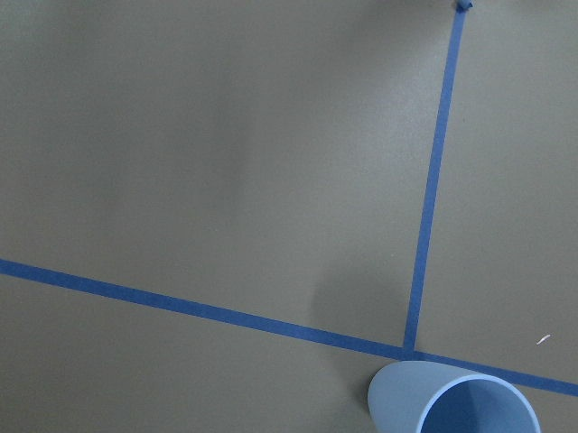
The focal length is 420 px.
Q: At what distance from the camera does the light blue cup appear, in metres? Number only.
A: 0.264
